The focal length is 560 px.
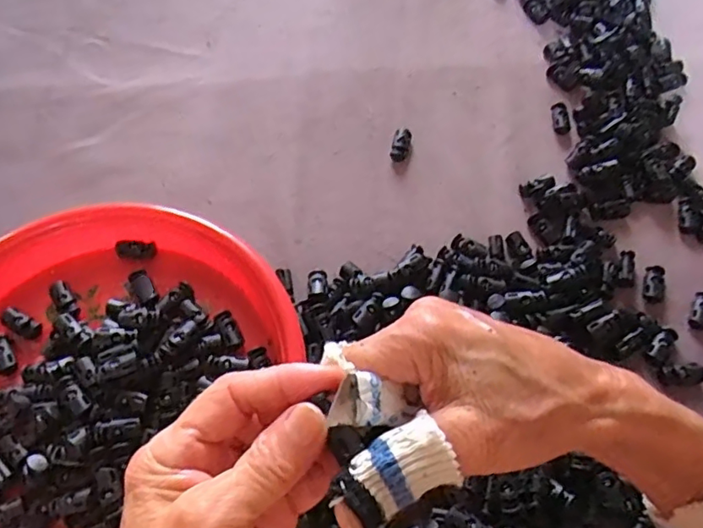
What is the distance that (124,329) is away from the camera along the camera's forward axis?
36.4cm

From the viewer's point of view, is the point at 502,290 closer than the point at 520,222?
Yes

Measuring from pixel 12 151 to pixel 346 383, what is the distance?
385mm

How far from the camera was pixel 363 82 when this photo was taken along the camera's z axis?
485 mm

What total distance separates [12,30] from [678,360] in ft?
1.969

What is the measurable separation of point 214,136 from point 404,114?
16.0cm

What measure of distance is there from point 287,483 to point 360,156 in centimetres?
30.7

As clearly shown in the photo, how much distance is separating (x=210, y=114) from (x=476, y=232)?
0.789 feet

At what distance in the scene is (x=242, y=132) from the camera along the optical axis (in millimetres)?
460

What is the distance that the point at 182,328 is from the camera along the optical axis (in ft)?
1.205

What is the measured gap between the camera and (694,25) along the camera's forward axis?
53.0 centimetres

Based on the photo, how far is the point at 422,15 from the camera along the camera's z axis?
0.532 m

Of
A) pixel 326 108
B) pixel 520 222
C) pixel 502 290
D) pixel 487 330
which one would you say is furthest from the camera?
pixel 326 108

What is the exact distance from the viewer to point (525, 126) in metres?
0.468

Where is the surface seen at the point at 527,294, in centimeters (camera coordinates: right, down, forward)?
(11.9, 2.1, 37.8)

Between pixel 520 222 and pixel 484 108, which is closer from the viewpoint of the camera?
pixel 520 222

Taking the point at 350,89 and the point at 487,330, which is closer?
the point at 487,330

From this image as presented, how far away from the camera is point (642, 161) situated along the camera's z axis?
0.439m

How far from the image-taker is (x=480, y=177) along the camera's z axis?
448 mm

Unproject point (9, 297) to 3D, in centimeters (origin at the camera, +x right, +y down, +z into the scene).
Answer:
(-23.6, 2.3, 38.4)

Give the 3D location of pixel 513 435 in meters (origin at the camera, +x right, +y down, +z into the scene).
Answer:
(0.057, 0.060, 0.196)

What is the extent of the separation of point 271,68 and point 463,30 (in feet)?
0.603

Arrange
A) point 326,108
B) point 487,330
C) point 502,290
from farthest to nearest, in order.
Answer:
point 326,108 > point 502,290 > point 487,330
